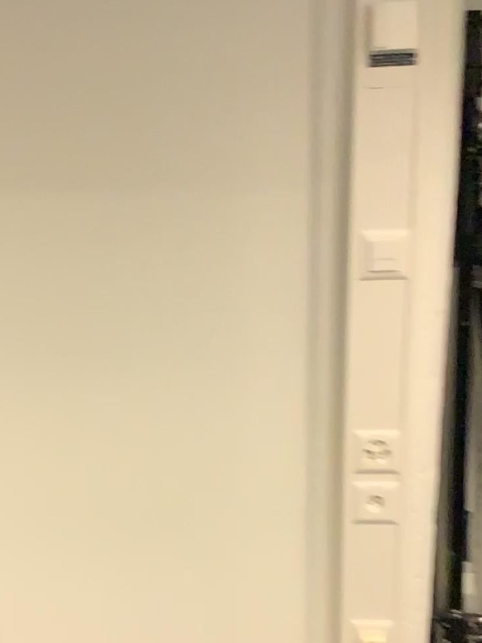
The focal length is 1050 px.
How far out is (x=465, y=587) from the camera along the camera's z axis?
2589 mm

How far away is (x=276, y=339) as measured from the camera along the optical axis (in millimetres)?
2116

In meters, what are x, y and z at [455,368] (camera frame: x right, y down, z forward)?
(0.47, 0.11, 2.39)

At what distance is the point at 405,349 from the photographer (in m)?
2.03

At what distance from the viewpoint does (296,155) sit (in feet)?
6.61

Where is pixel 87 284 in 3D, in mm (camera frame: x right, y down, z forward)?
(-306, -74, 2104)

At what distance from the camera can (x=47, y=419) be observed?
218 centimetres

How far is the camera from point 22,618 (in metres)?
2.31

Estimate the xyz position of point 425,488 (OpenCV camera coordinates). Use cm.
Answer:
(36, 33, 209)

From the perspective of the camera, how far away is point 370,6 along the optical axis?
6.29 feet

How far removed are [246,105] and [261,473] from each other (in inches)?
29.2

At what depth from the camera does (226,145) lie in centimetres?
202

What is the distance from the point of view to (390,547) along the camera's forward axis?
219cm
